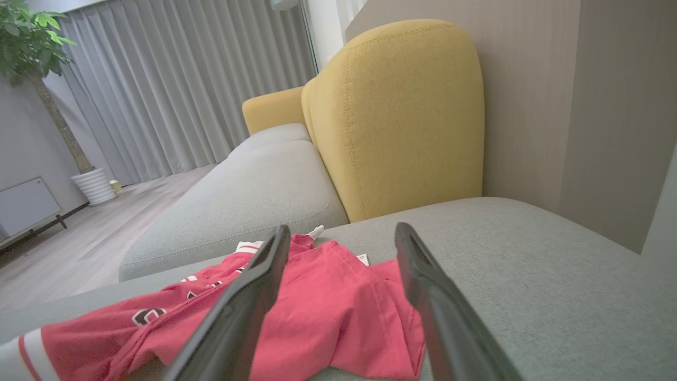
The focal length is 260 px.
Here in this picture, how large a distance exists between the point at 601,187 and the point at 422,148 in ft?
1.014

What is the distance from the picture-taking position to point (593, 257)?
0.896 feet

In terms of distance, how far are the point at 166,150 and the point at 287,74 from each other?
6.229ft

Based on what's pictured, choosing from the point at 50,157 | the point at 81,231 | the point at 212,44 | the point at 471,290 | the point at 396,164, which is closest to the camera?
the point at 471,290

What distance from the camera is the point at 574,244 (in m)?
0.297

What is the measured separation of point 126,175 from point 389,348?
14.554ft

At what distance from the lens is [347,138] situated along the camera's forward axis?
0.514 metres

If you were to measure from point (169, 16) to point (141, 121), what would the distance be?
1.293 meters

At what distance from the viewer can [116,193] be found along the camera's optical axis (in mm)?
3053

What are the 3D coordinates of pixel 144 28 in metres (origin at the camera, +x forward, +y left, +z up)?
(2.911, 2.265, 2.140)

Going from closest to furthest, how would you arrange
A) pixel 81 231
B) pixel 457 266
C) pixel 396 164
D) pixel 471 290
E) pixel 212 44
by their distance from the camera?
pixel 471 290
pixel 457 266
pixel 396 164
pixel 81 231
pixel 212 44

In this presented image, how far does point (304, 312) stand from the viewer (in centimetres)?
22.4

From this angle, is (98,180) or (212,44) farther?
(212,44)

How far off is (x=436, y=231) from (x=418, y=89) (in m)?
0.271

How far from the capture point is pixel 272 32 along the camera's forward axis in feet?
10.356

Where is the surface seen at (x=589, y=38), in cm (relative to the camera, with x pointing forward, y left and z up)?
(33.4, -34.2, 23.6)

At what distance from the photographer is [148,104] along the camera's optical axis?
320.1cm

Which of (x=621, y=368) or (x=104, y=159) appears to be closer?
(x=621, y=368)

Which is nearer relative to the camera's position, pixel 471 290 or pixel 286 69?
pixel 471 290

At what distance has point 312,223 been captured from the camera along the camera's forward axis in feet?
1.985

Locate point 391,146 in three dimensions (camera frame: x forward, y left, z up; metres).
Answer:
(0.505, -0.102, 0.127)

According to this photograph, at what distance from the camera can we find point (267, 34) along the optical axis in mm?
3156

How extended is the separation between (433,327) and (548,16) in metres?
0.516
